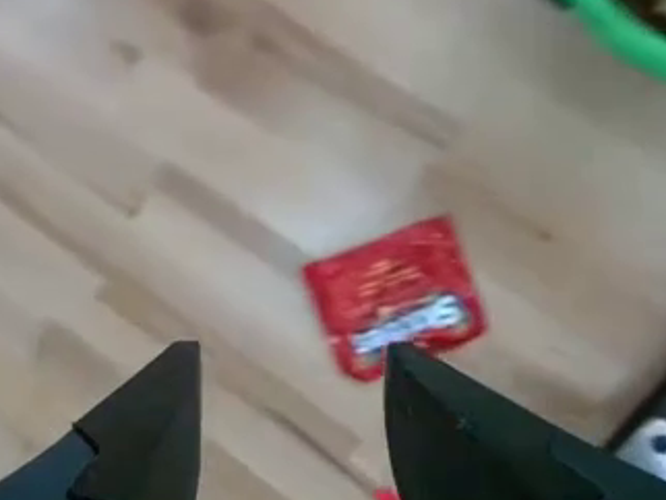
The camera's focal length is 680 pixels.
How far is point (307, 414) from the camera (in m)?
0.389
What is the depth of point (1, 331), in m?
0.453
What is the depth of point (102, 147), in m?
0.408
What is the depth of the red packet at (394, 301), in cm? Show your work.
True span: about 8.2 cm
Edges: (323, 328), (470, 273)
Span in the image = sqrt((470 - 323)^2 + (328 - 273)^2) = 157 px
Distance = focal length * true span / span in the image = 680 * 8.2 / 157 = 35.5 cm
